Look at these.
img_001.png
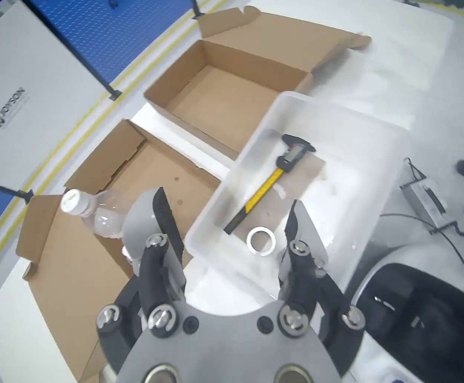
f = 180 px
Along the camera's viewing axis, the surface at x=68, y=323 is 12.3 in out.
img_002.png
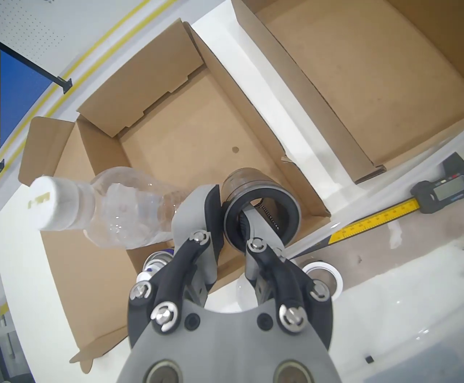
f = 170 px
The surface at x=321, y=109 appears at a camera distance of 7.1 in.
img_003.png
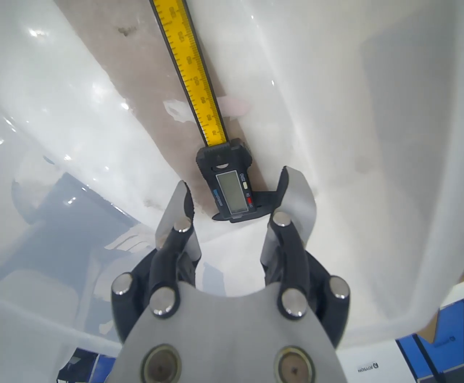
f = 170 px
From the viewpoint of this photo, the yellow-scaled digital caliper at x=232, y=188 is 4.9 in away.
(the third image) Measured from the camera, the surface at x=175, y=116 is 4.4 in away.
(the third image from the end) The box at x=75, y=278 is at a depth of 12.6 in.
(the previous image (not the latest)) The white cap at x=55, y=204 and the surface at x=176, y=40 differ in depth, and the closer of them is the white cap at x=55, y=204.
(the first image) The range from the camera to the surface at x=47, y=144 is 67.5 in.
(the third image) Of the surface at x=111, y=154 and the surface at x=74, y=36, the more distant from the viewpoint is the surface at x=111, y=154.
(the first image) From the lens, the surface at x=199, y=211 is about 14.0 in away.
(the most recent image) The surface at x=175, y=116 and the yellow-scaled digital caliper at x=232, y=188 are 2.4 in apart.
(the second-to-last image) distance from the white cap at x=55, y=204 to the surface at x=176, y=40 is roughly 10.6 in
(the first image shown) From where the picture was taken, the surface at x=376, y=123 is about 9.7 in away.
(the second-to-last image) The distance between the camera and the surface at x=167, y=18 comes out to 53.8 in.
